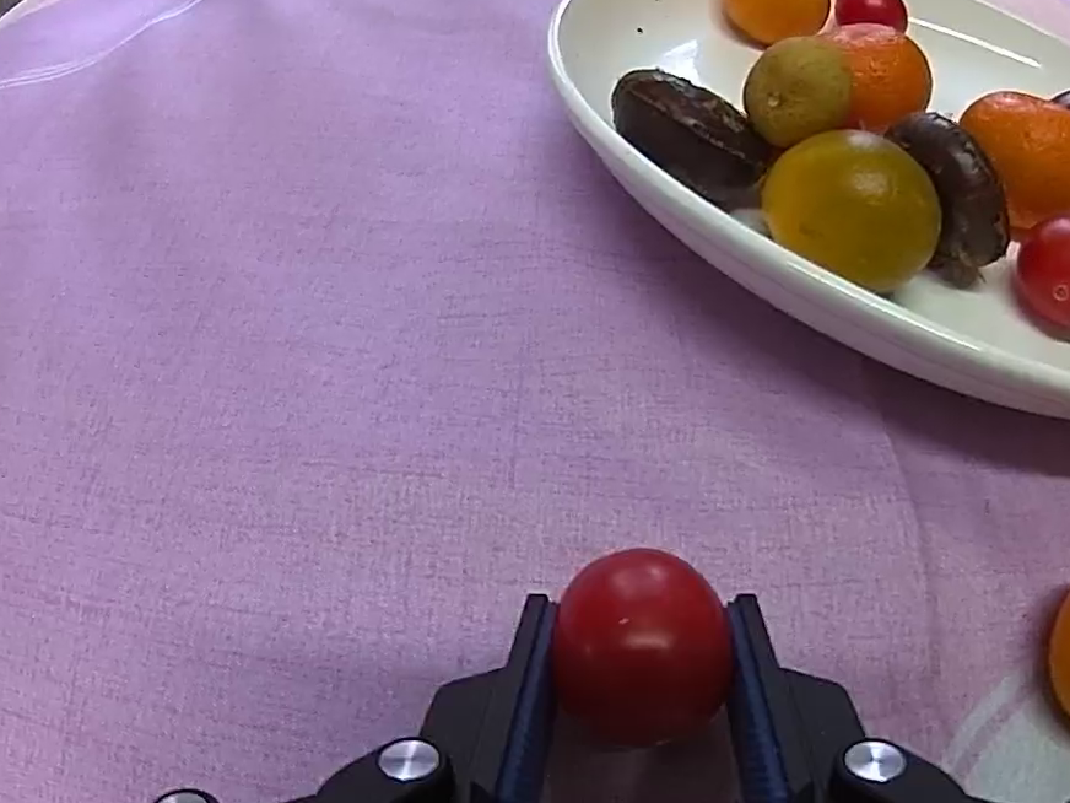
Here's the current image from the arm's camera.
lens-to-white plate distance - 240 millimetres
the red tomato @ (x=638, y=625) range from camera - 103 millimetres
the white plate @ (x=646, y=10)–the cloth @ (x=120, y=453) distance - 220 millimetres
